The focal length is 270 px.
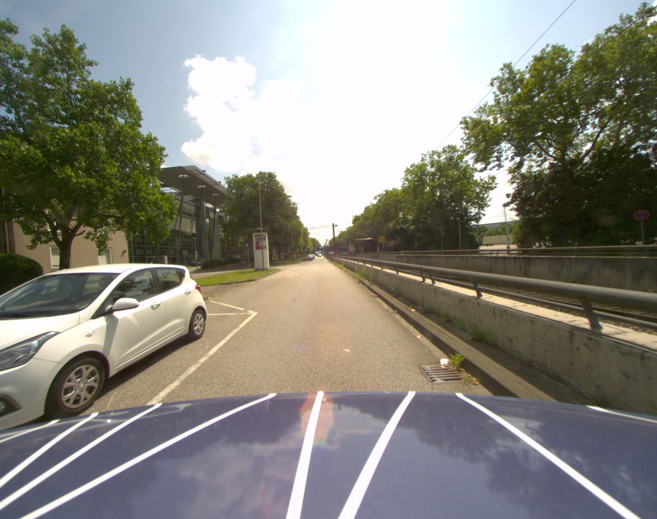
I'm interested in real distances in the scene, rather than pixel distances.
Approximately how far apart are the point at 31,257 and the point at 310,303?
24.0 meters

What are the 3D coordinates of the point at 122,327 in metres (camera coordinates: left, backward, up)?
(2.59, -3.32, -0.86)

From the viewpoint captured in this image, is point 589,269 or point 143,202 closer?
point 589,269

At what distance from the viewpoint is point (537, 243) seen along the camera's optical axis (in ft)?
89.4

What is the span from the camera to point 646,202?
18.1m

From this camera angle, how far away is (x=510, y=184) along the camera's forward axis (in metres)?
28.3

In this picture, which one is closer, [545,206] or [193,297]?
[193,297]

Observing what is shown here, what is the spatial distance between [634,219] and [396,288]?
2044cm

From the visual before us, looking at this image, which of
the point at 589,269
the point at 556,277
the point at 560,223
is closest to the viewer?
the point at 589,269

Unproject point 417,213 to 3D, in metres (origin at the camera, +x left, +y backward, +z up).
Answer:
(-18.60, -57.46, 9.71)

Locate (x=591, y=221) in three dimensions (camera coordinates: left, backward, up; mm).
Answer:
(-20325, -21500, 2941)

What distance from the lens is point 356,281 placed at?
14622mm

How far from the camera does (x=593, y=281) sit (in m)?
10.7

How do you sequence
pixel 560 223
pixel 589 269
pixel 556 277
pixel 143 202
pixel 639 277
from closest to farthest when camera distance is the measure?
pixel 639 277 < pixel 589 269 < pixel 556 277 < pixel 143 202 < pixel 560 223

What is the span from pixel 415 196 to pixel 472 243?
17305mm

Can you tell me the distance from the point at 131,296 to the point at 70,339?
59.1 inches

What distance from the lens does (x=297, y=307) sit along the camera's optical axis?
336 inches

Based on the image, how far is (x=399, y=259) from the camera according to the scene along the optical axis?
3613 centimetres

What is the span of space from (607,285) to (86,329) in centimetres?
1476

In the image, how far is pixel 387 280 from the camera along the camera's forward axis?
381 inches

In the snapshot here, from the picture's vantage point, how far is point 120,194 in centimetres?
1628

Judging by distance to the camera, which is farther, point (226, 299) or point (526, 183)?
point (526, 183)

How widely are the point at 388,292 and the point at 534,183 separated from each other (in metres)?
24.1
